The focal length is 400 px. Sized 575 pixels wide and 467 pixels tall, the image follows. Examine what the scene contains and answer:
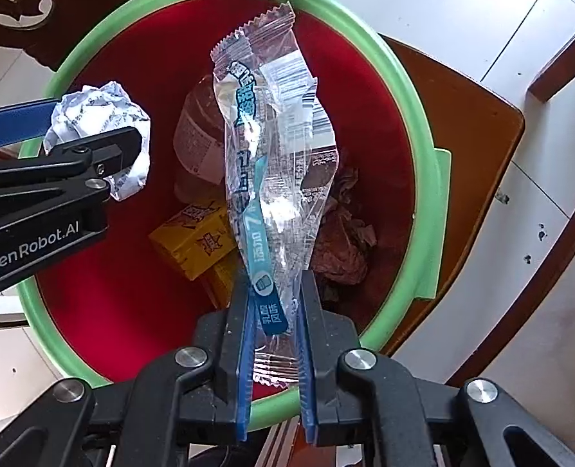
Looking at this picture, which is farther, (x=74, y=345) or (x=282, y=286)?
(x=74, y=345)

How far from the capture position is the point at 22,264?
0.267 ft

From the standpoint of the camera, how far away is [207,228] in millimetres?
318

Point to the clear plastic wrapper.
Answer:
(268, 156)

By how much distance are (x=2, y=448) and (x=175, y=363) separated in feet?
0.136

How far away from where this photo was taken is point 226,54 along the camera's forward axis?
12.0 cm

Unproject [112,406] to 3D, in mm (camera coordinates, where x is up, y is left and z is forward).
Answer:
(-36, 34, 69)

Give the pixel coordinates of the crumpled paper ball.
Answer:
(101, 124)

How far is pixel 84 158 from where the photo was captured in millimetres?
120

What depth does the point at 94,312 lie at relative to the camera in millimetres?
223

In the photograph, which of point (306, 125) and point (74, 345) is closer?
point (306, 125)

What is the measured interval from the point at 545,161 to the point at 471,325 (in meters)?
0.403

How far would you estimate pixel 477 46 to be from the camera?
32.11 inches

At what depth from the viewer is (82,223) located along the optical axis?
0.098 metres

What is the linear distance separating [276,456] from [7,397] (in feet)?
3.205

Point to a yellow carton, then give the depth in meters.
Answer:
(197, 240), 0.317 meters

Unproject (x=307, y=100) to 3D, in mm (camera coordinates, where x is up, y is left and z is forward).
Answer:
(41, -6, 116)

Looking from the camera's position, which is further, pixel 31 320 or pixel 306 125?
pixel 31 320

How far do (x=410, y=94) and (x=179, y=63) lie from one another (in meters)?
0.155

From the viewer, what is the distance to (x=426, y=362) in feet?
2.475
